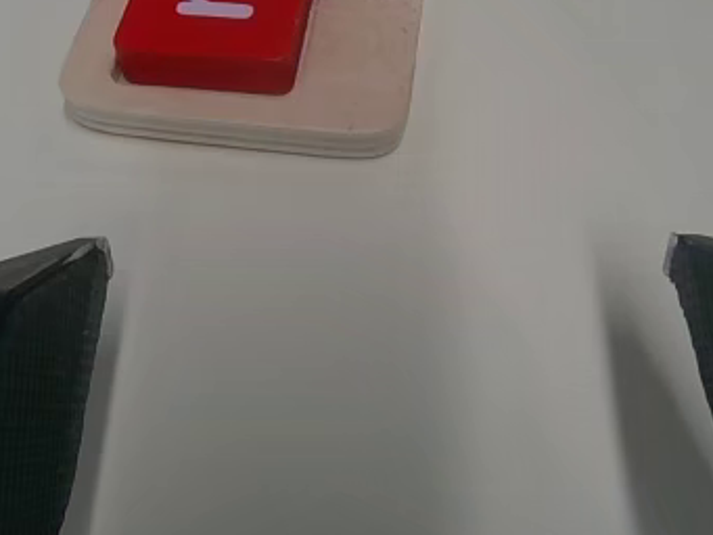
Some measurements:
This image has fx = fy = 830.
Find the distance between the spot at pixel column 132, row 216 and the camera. 0.131 m
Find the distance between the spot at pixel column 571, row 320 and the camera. 0.123 m
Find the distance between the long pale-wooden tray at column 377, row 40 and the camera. 0.144 m
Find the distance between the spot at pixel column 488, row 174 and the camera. 0.135 m
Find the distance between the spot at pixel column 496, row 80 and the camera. 0.146 m
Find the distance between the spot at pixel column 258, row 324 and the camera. 0.121 m
